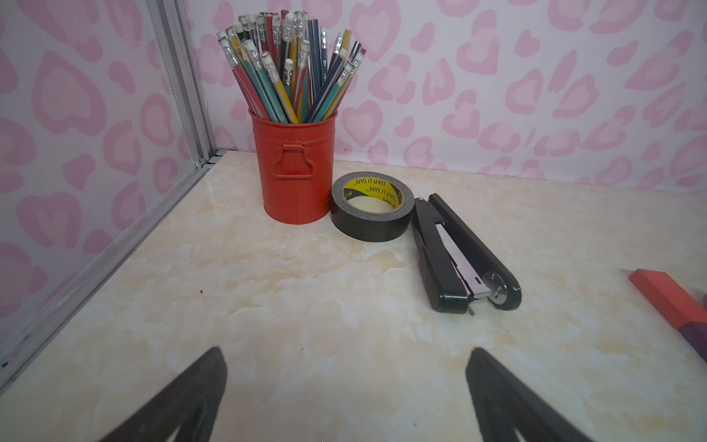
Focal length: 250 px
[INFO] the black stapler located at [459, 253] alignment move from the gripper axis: 0.12 m to the right, then 0.06 m down.
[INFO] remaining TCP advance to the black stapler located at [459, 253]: 0.15 m.
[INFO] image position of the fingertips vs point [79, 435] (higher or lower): Higher.
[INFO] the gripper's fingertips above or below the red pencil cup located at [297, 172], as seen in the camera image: Below.
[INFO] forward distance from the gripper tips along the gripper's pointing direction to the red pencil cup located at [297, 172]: 0.20 m.
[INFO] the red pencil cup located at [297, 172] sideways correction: 0.05 m to the left.
